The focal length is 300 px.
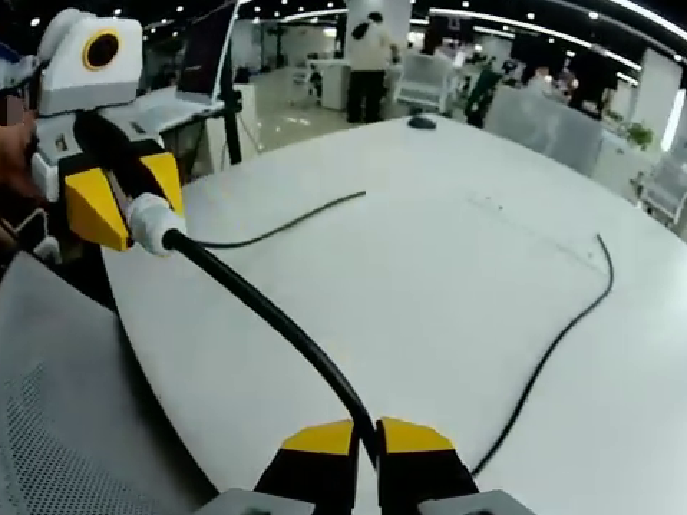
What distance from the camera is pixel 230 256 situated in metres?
0.393

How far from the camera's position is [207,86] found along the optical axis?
1.745ft

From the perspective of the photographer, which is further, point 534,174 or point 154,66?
point 154,66

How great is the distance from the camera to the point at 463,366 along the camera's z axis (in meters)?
0.270

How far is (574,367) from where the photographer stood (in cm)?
25.5

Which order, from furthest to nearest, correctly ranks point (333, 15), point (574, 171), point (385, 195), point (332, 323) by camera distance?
point (333, 15)
point (574, 171)
point (385, 195)
point (332, 323)

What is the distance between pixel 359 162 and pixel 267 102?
4.409 metres

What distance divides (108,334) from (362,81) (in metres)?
3.535

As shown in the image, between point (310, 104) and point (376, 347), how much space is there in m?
4.597

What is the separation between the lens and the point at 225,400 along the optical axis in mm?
239

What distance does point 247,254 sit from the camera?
396 mm

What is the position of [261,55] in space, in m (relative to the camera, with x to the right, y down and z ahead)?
(-1.580, -3.851, 4.683)

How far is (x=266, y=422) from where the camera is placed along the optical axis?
0.741ft

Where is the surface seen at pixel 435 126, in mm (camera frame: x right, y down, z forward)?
(299, -437, 909)

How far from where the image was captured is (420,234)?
44.1 cm

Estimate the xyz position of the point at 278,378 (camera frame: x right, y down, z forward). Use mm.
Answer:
(-61, 111, 261)

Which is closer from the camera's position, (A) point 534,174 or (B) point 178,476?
(B) point 178,476

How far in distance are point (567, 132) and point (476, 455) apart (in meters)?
1.092

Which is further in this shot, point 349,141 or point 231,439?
point 349,141

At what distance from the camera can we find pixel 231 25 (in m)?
0.437

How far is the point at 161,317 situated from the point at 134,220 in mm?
251

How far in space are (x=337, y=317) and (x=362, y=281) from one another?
62 mm

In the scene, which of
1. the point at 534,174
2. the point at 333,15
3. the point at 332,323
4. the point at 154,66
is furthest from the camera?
the point at 333,15
